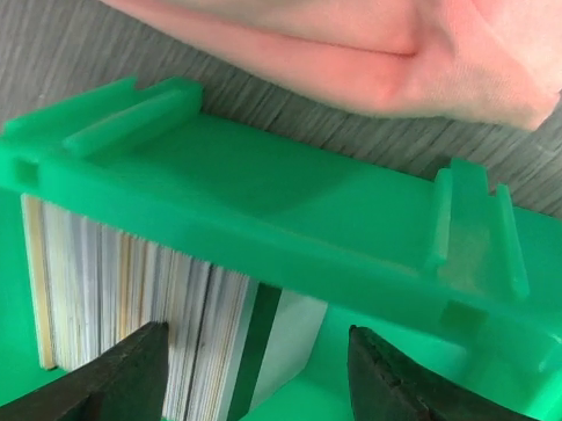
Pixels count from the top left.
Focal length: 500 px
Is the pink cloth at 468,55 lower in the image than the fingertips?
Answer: no
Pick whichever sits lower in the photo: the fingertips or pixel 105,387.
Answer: pixel 105,387
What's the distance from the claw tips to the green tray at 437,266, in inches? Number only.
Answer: 2.8
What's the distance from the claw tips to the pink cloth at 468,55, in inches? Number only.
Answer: 3.6
